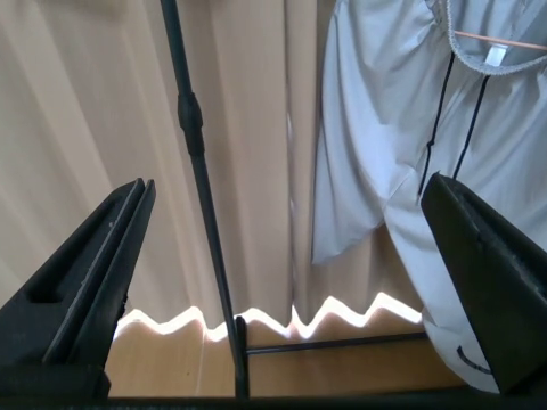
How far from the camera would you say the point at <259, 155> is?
81.7 cm

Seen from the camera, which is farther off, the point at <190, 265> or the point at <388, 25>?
the point at <190, 265>

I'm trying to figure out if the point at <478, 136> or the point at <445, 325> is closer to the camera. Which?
the point at <478, 136>

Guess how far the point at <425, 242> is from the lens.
67.7 cm

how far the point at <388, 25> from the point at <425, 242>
36.6 cm

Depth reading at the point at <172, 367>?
112.0 cm

